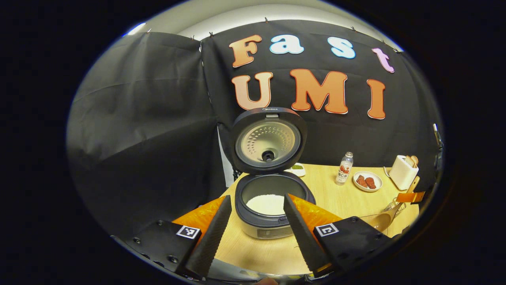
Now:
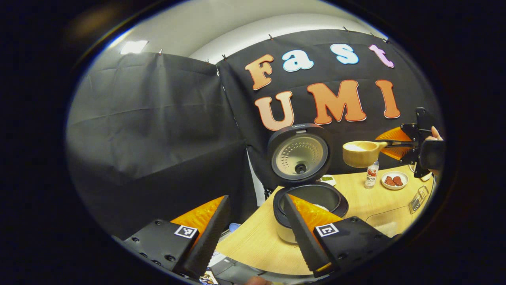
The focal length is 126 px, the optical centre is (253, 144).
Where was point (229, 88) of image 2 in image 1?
[208, 64]
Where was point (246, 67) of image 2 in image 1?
[231, 45]
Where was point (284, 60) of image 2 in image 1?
[272, 42]
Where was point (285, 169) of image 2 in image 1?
[251, 155]
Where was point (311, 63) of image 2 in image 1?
[301, 49]
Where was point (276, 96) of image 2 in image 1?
[256, 76]
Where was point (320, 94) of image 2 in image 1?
[303, 80]
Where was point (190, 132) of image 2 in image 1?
[158, 108]
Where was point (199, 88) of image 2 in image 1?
[176, 61]
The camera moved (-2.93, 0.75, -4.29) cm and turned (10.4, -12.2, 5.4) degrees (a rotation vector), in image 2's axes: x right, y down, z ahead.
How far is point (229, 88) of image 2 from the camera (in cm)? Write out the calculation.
Same point in image 1: (208, 64)
Lens distortion: too large to triangulate
Depth ~ 103.5 cm
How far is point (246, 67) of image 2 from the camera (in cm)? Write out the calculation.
Same point in image 1: (231, 45)
Lens distortion: too large to triangulate
Depth ~ 89.1 cm
